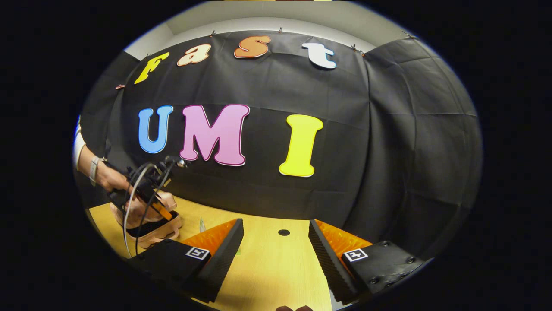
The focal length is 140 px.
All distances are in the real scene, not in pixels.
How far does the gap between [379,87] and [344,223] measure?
3.073 feet

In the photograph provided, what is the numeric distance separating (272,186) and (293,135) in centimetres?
28.1

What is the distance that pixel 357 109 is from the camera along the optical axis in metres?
0.581

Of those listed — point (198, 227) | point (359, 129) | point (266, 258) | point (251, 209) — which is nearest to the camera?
point (266, 258)

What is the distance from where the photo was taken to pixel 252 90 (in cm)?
54.5

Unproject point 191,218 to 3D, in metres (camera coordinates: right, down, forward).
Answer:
(-0.442, 0.346, 0.546)

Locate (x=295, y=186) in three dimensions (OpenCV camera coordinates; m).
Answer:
(0.085, 0.145, 0.634)

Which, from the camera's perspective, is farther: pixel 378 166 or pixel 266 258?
pixel 378 166

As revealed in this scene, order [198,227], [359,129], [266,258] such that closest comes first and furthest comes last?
[266,258]
[198,227]
[359,129]

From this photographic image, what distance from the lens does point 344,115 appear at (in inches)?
22.90

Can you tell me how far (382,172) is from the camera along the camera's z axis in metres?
0.526

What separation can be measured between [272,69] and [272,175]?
58.5 centimetres

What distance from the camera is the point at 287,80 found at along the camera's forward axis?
54.5cm

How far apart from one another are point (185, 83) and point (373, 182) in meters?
1.160

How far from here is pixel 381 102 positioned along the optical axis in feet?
1.681

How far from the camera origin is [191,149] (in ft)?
1.905

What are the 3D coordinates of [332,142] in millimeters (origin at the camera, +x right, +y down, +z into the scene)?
(257, -90, 600)

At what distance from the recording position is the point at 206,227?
512 millimetres

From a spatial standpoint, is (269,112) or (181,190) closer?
(269,112)

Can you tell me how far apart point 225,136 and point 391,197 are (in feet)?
2.777

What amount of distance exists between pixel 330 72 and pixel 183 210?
1.174 m

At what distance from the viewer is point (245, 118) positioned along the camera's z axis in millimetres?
569
